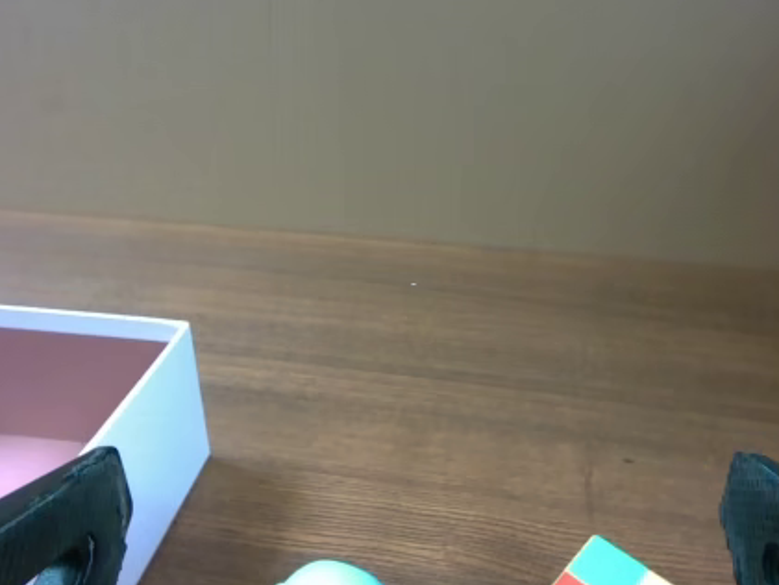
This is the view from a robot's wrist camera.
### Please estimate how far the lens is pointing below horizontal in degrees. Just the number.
29

